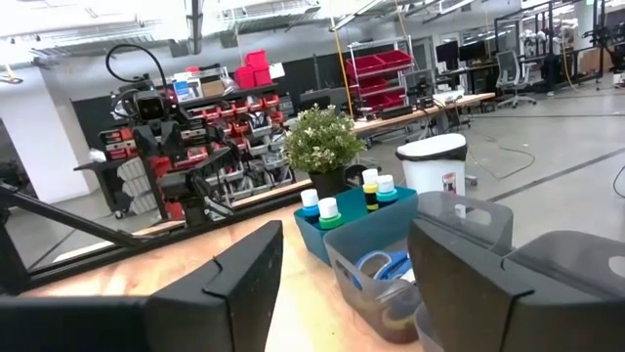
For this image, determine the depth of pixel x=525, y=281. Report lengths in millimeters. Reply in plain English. That's 63 millimetres.
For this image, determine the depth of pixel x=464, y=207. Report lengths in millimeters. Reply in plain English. That's 419 millimetres.
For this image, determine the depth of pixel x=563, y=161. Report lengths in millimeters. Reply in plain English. That's 2895 millimetres.
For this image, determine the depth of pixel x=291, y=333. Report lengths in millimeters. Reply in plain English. That's 360 millimetres.
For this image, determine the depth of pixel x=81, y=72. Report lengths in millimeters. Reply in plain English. That's 4347 millimetres.
